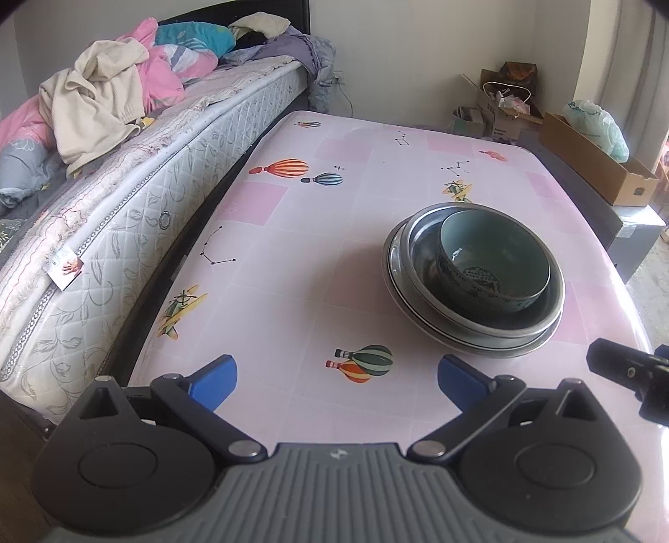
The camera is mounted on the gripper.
Q1. Is the spot at (253,116) nearer the camera than the spot at (294,132) is? Return a boolean.
A1. False

Q2. Report the point-to-point distance between the spot at (294,132) and the spot at (300,135). Use a full sentence.
A2. The spot at (300,135) lies at a distance from the spot at (294,132) of about 0.027 metres.

Q3. Checking: how far is the spot at (249,145) from my camera right now? Use a full sentence.
A3. Looking through the camera, the spot at (249,145) is about 1.028 metres away.

Q4. How far back from the lens is the spot at (135,277)? Use a full sentence.
A4. From the viewpoint of this photo, the spot at (135,277) is 0.563 metres away.

